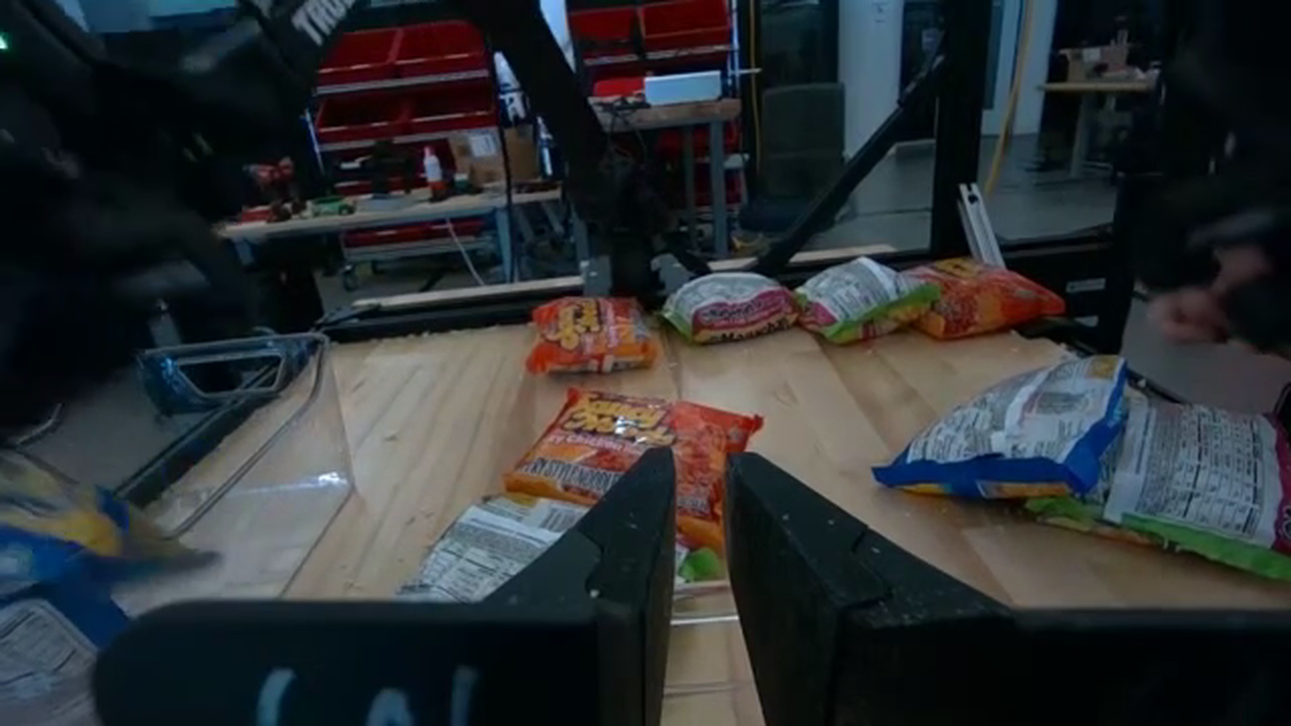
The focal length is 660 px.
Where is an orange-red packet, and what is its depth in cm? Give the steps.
Position in the image: (594, 329)
Opposite edges: (539, 334), (652, 334)
Apparent span = 652 - 539 = 113 px
Physical span: about 10.6 cm
Distance = focal length * physical span / apparent span = 660 * 10.6 / 113 = 61.9 cm
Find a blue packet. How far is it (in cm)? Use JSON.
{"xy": [1015, 446], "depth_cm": 34.4}
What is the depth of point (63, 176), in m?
0.279
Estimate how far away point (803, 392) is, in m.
0.537
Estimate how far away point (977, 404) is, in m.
0.386
